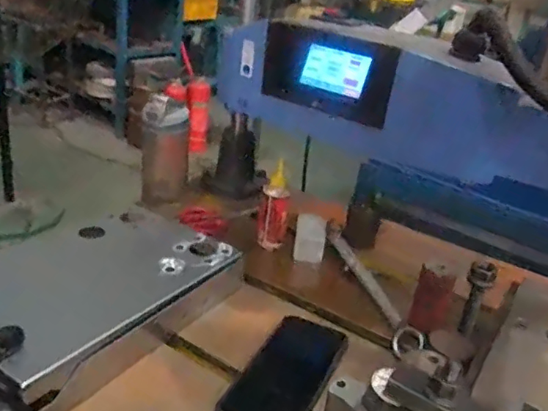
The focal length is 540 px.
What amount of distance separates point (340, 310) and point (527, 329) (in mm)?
248

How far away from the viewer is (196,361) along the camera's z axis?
56.4cm

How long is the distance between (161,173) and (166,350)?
379 mm

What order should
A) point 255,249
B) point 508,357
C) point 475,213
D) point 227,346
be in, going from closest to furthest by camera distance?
point 508,357, point 227,346, point 255,249, point 475,213

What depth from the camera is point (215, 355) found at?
577 millimetres

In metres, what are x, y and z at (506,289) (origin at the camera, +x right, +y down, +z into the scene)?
(0.267, 0.097, 0.618)

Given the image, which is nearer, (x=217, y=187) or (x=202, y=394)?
(x=202, y=394)

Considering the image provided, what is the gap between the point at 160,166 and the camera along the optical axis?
34.37 inches

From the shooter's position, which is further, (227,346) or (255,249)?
(255,249)

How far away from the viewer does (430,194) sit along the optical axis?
1.281 meters

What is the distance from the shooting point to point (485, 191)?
123.2 cm

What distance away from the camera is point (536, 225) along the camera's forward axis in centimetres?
119.3

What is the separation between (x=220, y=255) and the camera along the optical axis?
2.161ft

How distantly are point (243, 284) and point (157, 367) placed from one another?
0.545 ft

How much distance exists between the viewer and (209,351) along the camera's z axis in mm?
580

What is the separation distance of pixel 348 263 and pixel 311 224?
7.5 centimetres

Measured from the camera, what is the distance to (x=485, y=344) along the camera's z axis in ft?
1.704

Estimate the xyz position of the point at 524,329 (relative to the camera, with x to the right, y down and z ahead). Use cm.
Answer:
(25.0, 12.3, 53.5)

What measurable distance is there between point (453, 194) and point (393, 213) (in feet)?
0.498

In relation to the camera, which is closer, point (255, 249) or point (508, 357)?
point (508, 357)

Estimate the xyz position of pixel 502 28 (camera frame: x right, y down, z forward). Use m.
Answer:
(0.245, -0.190, 0.577)

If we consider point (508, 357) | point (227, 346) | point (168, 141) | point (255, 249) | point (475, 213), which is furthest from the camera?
point (475, 213)

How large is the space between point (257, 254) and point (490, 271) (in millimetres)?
349
